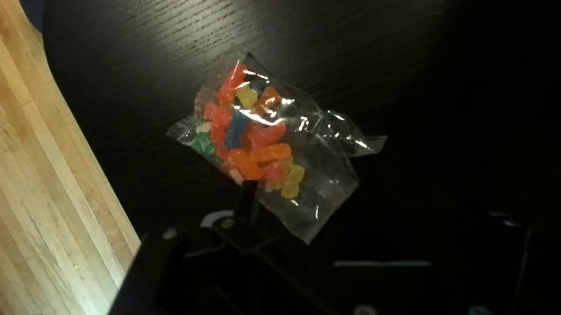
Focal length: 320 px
[request] quick check: point 259,137 or point 32,162 closer to cam?
[reply] point 259,137
[request] quick check: point 413,65 or point 82,294 closer to cam?
[reply] point 413,65
[request] quick check: point 157,264 or point 343,184 closer to cam?
[reply] point 157,264
[request] distance point 82,294 and point 116,111
[inches]
[reply] 52.5 in
